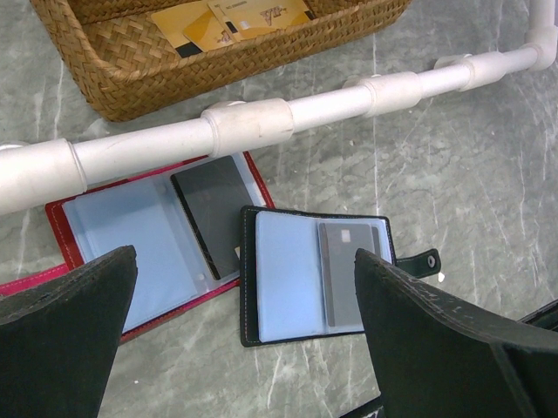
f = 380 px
Suppose another picture is butted against this photo's right edge. Is the red-edged holder at (65, 231) nearer that shared border than the opposite edge?

No.

Suppose a fan blew on the red-edged holder at (65, 231) from the side that faces away from the centre of the picture. Which way would it get pushed, right or left?

Right.

